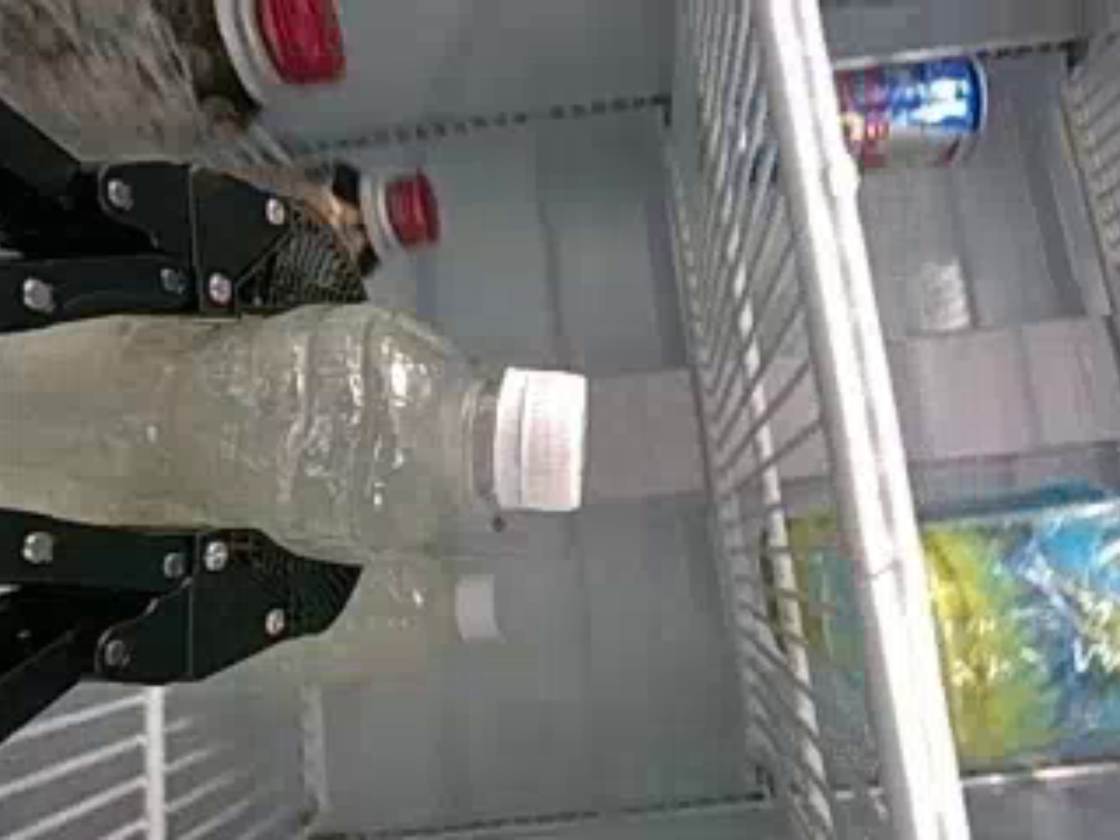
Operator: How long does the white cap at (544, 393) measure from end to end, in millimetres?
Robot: 28 millimetres.
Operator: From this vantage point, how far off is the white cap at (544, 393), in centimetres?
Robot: 15.3 centimetres.
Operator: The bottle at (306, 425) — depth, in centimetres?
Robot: 14.0 centimetres.
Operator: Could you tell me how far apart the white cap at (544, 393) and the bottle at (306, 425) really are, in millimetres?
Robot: 45 millimetres.
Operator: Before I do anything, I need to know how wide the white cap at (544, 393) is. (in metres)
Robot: 0.018 metres.
